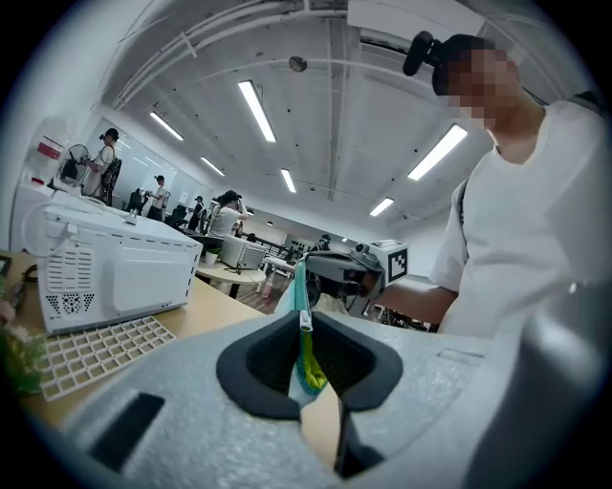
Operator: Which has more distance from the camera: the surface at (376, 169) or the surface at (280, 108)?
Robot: the surface at (376, 169)
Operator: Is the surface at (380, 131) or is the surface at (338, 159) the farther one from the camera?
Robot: the surface at (338, 159)
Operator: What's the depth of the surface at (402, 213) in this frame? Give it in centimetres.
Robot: around 416 cm
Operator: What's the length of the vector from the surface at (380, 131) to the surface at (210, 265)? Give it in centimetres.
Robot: around 313 cm
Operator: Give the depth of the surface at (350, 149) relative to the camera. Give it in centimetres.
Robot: around 275 cm
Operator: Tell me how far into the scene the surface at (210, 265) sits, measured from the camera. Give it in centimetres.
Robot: around 105 cm
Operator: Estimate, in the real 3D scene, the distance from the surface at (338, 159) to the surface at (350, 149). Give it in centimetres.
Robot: around 48 cm
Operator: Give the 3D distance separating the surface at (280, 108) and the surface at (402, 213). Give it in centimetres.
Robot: around 448 cm
